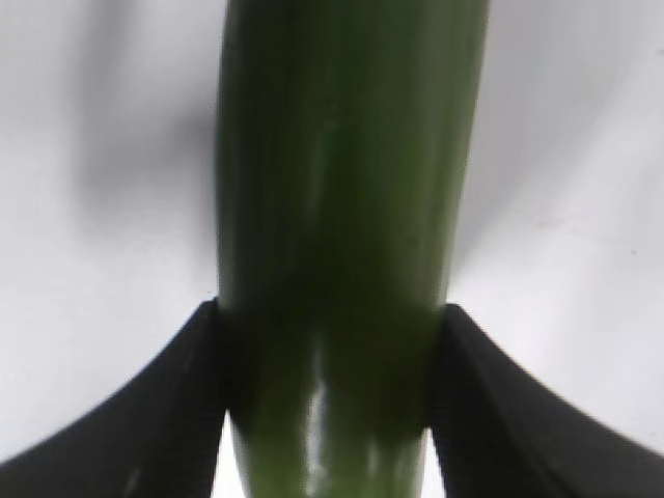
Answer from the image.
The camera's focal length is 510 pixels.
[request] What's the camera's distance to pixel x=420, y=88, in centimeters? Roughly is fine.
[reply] 8 centimeters
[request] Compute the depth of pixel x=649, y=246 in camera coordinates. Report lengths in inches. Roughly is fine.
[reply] 6 inches
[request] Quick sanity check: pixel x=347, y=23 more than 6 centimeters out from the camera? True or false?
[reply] True
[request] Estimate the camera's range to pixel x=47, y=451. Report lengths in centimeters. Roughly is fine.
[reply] 6 centimeters
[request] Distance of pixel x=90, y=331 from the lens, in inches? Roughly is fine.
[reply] 6 inches
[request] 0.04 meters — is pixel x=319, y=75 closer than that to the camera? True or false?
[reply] False
